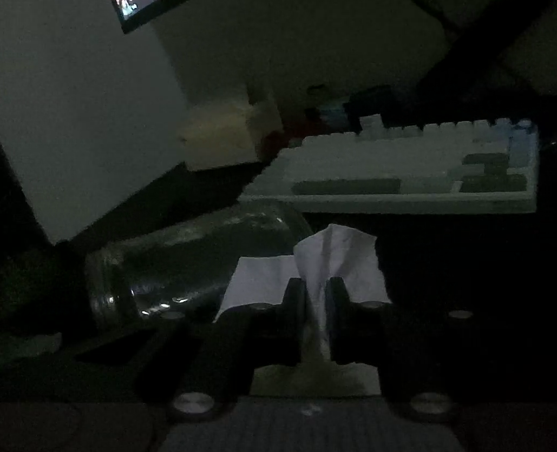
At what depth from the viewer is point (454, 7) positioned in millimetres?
456

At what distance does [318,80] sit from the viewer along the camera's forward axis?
648mm

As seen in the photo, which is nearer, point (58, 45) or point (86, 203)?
point (58, 45)

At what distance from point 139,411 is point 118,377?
11 mm

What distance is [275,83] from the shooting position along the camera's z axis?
2.292 feet

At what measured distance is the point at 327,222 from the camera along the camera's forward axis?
37.7 centimetres

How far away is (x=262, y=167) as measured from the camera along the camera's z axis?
0.573m

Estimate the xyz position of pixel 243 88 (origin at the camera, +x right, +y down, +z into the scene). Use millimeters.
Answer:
(-55, -210, 593)

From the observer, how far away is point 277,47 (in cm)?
65.3

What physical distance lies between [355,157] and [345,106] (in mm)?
144

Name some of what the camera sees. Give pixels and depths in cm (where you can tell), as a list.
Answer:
- crumpled white paper tissue (336, 254)
- light wall (60, 71): 95.3 cm

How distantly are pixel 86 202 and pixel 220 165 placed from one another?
0.721 meters

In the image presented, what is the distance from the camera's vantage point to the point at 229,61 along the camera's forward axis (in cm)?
72.3

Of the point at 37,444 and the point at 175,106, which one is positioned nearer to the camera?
the point at 37,444

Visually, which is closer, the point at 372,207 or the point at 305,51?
the point at 372,207

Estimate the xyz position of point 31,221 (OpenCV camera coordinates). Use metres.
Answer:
(-0.838, 0.004, 1.180)

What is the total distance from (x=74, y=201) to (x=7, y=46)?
1.781ft

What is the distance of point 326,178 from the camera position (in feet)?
1.341
